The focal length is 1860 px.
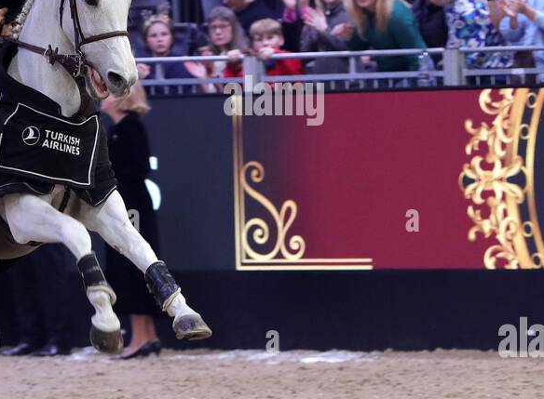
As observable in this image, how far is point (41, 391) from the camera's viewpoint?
11.9 meters

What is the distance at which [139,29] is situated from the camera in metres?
14.8

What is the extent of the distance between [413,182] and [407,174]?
7cm

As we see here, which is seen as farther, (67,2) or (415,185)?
(415,185)

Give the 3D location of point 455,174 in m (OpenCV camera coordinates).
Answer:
(1.24, -0.17, 12.58)

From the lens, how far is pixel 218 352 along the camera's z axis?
43.6 feet

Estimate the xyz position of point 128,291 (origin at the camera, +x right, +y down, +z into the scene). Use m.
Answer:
(-1.02, 0.65, 13.15)

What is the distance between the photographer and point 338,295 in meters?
13.0

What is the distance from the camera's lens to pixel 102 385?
12.0 metres

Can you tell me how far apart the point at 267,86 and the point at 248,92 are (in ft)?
0.48

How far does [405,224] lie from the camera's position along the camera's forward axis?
12.7 m

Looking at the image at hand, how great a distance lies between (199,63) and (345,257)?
1827mm

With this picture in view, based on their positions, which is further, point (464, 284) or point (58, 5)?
point (464, 284)

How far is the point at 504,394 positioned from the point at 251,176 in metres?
2.92

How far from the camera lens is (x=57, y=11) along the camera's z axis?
8518 mm

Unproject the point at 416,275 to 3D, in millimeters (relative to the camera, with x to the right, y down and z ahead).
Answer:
(989, 521, 12692)

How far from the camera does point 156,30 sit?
13.6 metres

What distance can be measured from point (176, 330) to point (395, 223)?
4770 millimetres

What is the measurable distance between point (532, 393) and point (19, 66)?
397 cm

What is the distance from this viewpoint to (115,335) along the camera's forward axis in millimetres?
8257

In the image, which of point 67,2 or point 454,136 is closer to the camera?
point 67,2
